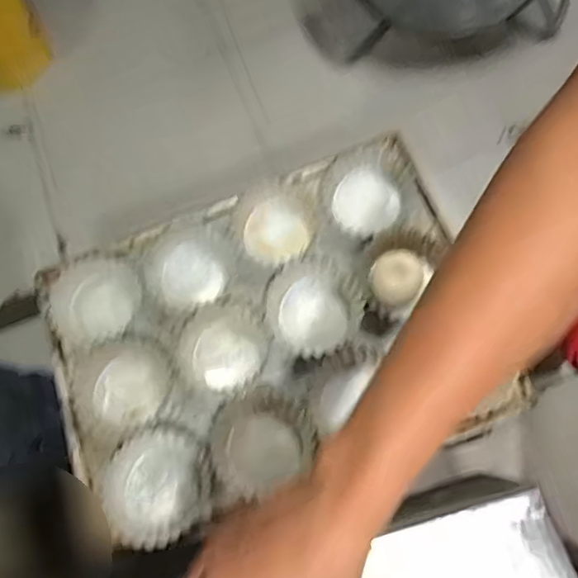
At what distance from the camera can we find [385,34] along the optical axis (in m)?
1.56

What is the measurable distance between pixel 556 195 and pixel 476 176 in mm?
1251

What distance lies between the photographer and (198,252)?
0.62 metres

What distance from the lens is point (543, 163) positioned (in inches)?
11.34

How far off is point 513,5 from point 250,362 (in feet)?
4.13

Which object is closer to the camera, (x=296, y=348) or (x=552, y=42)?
(x=296, y=348)

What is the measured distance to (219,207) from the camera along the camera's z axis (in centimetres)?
64.4

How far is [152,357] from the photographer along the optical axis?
59.2cm

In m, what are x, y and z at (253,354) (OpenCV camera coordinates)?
(-0.038, 0.070, 0.597)

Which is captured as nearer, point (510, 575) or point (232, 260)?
point (510, 575)

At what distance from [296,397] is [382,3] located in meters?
1.40

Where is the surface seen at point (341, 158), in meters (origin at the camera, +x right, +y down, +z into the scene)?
(0.060, -0.149, 0.634)

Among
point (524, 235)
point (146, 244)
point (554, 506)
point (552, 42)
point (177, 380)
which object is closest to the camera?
point (524, 235)

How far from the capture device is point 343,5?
1.55 m

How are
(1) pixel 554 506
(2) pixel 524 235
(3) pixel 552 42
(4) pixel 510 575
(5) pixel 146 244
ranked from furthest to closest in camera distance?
(3) pixel 552 42, (1) pixel 554 506, (5) pixel 146 244, (4) pixel 510 575, (2) pixel 524 235

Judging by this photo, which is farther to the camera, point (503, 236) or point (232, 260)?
point (232, 260)

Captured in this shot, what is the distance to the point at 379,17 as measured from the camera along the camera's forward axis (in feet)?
5.29

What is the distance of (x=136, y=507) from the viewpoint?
0.55 metres

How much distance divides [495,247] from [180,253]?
0.39m

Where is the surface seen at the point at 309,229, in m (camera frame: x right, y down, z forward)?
(0.023, -0.066, 0.626)

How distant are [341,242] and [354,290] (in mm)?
59

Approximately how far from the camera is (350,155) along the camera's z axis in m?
0.63

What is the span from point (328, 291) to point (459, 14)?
3.428 ft
